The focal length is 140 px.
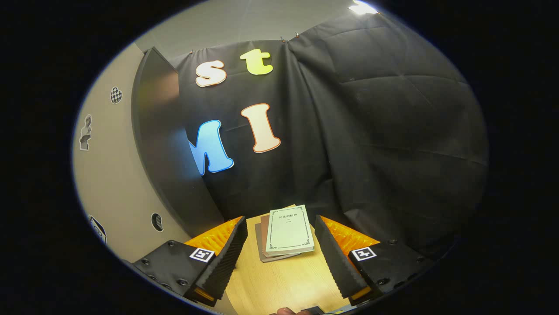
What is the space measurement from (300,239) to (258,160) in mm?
517

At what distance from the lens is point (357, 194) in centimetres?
66.2

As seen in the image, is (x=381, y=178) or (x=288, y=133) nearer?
(x=381, y=178)

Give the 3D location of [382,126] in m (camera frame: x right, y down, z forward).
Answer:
(0.471, -0.180, 0.505)

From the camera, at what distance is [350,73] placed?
20.69 inches

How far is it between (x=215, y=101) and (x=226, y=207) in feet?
2.287

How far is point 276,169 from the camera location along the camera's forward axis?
2.656ft

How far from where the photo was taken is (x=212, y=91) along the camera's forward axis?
2.134 ft

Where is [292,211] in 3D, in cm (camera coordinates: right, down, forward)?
(5.4, 24.3, 56.1)

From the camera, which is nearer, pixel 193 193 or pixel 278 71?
pixel 193 193

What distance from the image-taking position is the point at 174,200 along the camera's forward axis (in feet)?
0.867

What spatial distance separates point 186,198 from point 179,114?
0.374m

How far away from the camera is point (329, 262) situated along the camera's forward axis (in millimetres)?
80

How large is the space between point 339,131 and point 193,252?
0.735m

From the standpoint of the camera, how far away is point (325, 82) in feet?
2.117

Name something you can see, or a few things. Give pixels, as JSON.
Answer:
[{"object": "wooden table", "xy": [279, 280]}, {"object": "door", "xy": [109, 175]}]

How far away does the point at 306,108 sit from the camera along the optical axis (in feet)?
2.436

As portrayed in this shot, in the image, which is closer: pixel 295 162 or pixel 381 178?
pixel 381 178
